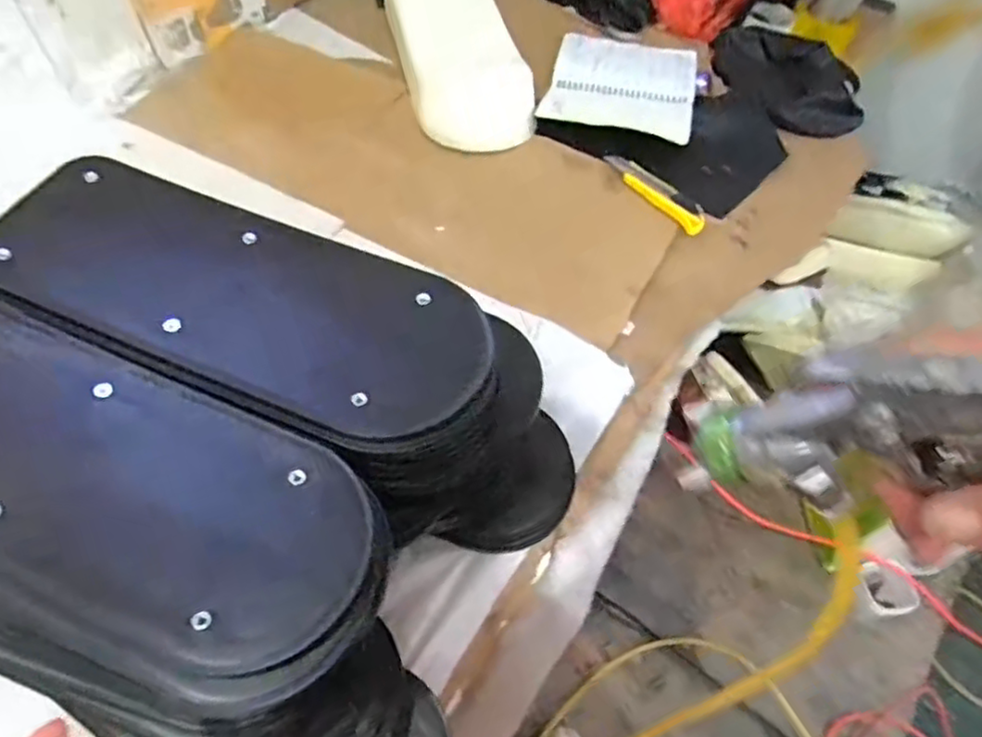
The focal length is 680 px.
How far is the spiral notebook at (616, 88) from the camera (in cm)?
98.7
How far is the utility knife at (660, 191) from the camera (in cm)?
86.8
